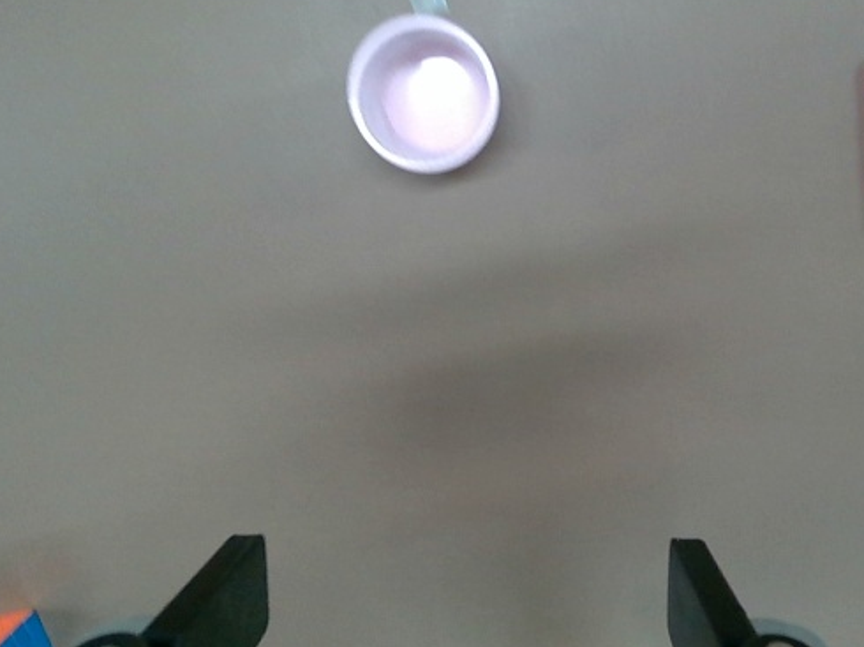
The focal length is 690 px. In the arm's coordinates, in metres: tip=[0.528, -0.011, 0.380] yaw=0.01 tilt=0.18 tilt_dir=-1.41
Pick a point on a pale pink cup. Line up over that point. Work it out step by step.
Pale pink cup: pixel (424, 92)
Spot straight below the gripper: (486, 247)
Gap right in the picture ≈ -0.042 m
Gap up in the picture ≈ 0.116 m
Picture right, in the arm's axes = (cos(yaw), sin(yaw)) = (cos(0.01), sin(0.01)) = (1.000, 0.010)
Picture up, in the arm's axes = (-sin(yaw), cos(yaw)) = (-0.010, 1.000)
Move = gap right · picture right + gap up · picture up = -0.042 · (1.000, 0.010) + 0.116 · (-0.010, 1.000) = (-0.043, 0.116) m
Goal = tip + move = (0.528, -0.011) + (-0.043, 0.116) = (0.485, 0.105) m
Length of the move = √((-0.043)² + 0.116²) = 0.124 m
Lined up to begin with (within 0.02 m)? 0.124 ≥ 0.02, so no
